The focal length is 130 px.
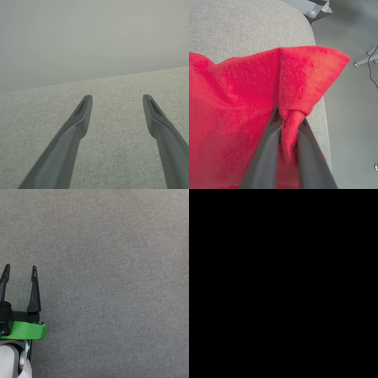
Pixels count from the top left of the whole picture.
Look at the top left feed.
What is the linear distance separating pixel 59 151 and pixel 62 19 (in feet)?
1.556

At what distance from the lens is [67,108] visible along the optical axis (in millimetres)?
234

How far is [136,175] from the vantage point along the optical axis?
0.428 feet

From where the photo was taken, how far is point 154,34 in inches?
18.85

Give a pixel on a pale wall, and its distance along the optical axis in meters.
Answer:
(102,39), 0.481 meters

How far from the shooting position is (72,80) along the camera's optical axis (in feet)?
1.868

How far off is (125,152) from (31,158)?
0.374 ft

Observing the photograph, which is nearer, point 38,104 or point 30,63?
point 38,104

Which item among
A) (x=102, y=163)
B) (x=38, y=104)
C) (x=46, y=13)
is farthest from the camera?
(x=46, y=13)

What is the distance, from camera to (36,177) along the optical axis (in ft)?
0.178

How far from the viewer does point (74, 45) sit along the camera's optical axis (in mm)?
488

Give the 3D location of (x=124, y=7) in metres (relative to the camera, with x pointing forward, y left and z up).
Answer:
(0.421, -0.104, 0.304)

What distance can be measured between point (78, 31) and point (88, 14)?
67 mm

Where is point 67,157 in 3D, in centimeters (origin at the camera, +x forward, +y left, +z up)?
(6.6, 1.3, -3.1)

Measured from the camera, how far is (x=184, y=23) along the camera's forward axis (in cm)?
46.0

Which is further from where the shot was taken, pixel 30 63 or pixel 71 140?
pixel 30 63

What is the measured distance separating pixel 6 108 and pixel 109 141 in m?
0.209

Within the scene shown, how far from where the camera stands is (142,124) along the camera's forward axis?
18.2 centimetres
